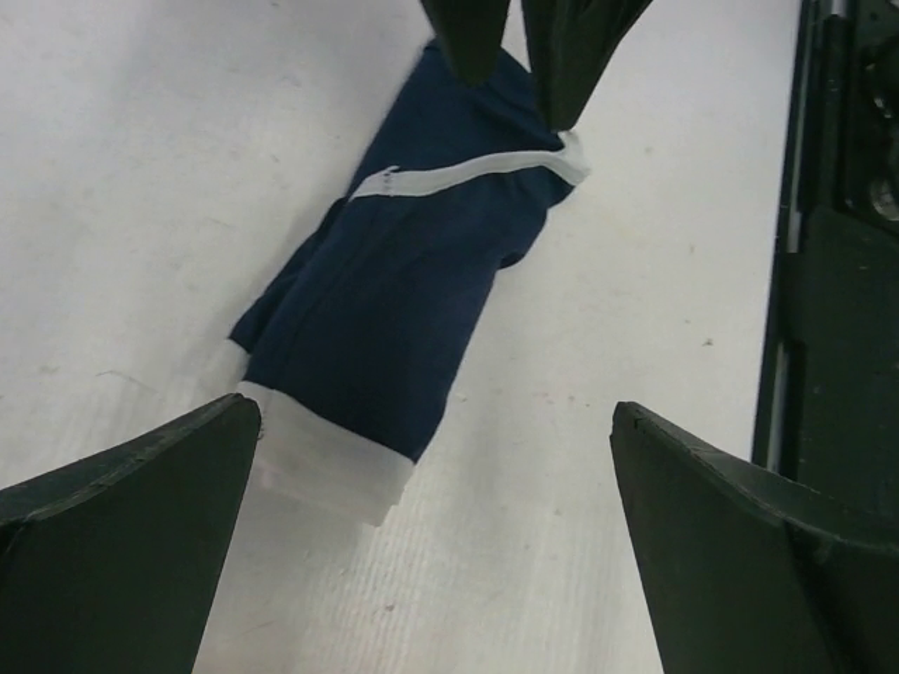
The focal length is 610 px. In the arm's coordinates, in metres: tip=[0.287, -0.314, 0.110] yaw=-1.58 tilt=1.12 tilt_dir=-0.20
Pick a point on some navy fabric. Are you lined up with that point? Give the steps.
Navy fabric: at (353, 333)
Spot straight below the gripper: (358, 429)
Offset right in the image ≈ -0.004 m
Offset up in the image ≈ 0.034 m
Image right, in the arm's axes = (cos(yaw), sin(yaw)) = (cos(-1.58), sin(-1.58)) = (-0.009, -1.000)
Image up, in the arm's axes = (-sin(yaw), cos(yaw)) = (1.000, -0.009)
Move = offset right × image right + offset up × image up = -0.004 × (-0.009, -1.000) + 0.034 × (1.000, -0.009) = (0.034, 0.004) m
Goal = tip + move = (0.287, -0.314) + (0.034, 0.004) = (0.321, -0.310) m
Distance to move = √(0.034² + 0.004²) = 0.034 m
Lined up (within 0.02 m)? 0.034 ≥ 0.02, so no
